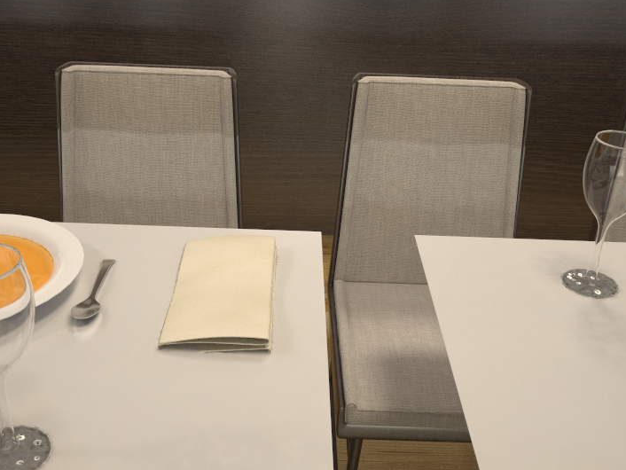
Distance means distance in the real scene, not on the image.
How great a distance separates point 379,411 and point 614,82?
5.90 feet

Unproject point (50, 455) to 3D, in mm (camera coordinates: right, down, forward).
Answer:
(-273, 228, 815)

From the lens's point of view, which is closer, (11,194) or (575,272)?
(575,272)

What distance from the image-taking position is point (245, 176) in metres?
2.81

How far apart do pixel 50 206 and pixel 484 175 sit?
5.84ft

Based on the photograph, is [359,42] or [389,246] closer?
[389,246]

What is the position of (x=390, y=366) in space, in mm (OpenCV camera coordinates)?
(142, 241, 1447)

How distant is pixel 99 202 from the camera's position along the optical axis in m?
1.66

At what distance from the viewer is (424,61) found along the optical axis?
2622mm

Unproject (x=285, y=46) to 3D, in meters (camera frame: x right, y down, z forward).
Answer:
(-0.09, -0.62, 2.59)

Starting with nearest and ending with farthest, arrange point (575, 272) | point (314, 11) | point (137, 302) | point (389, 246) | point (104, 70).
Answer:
1. point (137, 302)
2. point (575, 272)
3. point (104, 70)
4. point (389, 246)
5. point (314, 11)

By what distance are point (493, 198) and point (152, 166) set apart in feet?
2.37

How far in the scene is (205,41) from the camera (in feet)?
8.46

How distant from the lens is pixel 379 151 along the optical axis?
1633mm

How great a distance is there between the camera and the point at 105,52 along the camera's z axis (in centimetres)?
259

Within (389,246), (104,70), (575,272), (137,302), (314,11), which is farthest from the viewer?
(314,11)

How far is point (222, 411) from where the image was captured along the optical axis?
0.89 m

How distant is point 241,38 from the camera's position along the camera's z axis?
8.45 feet

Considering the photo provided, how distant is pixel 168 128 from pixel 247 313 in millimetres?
690

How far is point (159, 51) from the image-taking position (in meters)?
2.59

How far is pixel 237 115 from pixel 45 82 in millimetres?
1314

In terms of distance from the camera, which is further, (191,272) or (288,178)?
(288,178)

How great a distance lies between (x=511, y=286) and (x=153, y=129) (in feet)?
2.65
